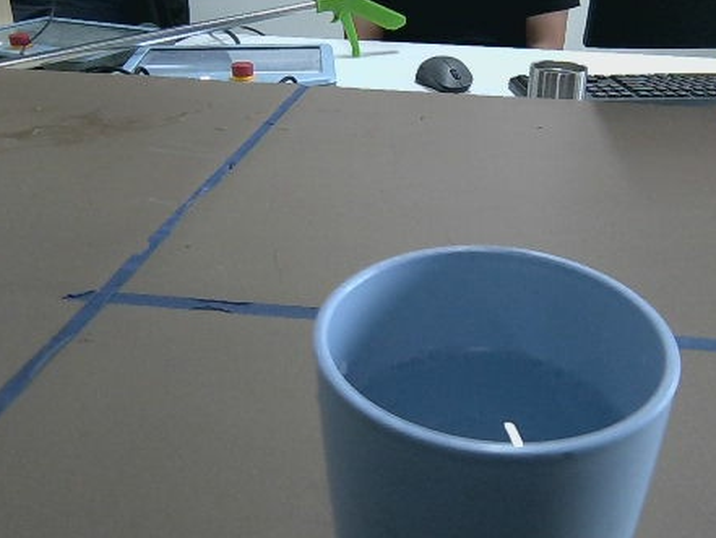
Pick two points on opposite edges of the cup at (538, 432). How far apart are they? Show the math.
Real size ≈ 6.6 cm
Endpoints: (323, 432), (663, 432)
Size in the image = 663 - 323 = 340 px
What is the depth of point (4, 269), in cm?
39.6
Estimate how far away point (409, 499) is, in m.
0.138
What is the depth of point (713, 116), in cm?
68.1
